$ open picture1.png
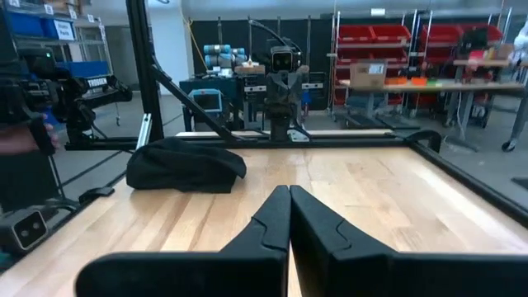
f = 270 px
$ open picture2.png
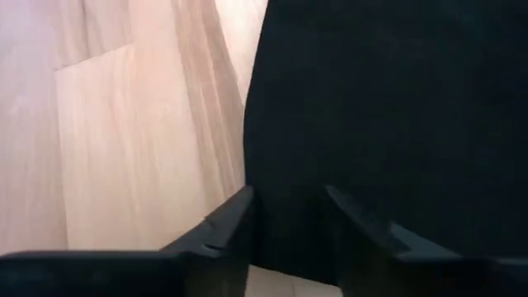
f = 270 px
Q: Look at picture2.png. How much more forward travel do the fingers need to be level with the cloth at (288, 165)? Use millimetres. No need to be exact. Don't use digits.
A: Five millimetres.
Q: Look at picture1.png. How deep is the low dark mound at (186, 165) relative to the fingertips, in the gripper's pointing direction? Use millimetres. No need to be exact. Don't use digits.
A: Three hundred eighty millimetres.
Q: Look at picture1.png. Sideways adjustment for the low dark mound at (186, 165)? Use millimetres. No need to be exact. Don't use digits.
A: Left by one hundred sixty-three millimetres.
